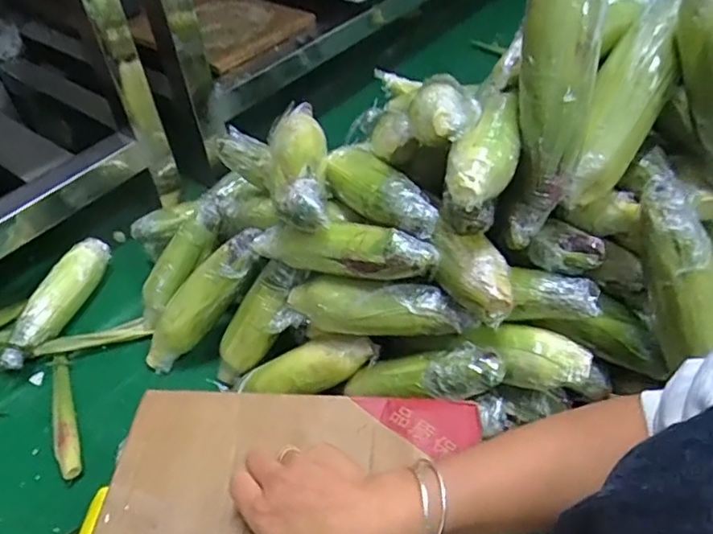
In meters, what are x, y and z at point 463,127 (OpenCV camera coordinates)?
(0.099, -0.129, 0.518)

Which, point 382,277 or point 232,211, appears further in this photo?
point 232,211

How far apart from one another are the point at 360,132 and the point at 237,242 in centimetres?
31.2

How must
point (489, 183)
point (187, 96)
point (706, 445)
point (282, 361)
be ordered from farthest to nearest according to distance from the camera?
1. point (187, 96)
2. point (282, 361)
3. point (489, 183)
4. point (706, 445)

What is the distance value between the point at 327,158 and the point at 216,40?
0.595m

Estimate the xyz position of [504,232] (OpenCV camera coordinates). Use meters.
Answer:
(0.149, -0.035, 0.563)

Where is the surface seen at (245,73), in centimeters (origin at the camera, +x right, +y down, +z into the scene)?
(-20.3, -35.2, 101.8)

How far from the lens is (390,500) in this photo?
35.4 cm

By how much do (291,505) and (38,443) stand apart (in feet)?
1.605

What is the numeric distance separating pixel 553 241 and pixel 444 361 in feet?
0.529

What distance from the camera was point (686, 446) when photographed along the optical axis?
204 mm

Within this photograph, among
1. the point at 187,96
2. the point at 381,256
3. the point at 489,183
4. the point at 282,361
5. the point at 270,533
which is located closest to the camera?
the point at 270,533

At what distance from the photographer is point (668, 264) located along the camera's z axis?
491 mm

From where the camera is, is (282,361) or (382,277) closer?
(382,277)

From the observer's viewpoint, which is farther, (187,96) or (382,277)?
(187,96)

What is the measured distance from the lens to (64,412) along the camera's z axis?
717mm

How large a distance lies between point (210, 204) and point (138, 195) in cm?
23.3

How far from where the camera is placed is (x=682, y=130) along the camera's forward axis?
1.747ft

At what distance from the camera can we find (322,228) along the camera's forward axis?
1.898 feet

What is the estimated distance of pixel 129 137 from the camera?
0.879m

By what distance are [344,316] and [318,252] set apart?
0.244 ft

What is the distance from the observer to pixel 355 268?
57.6 cm

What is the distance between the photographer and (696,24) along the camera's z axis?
46.7 cm
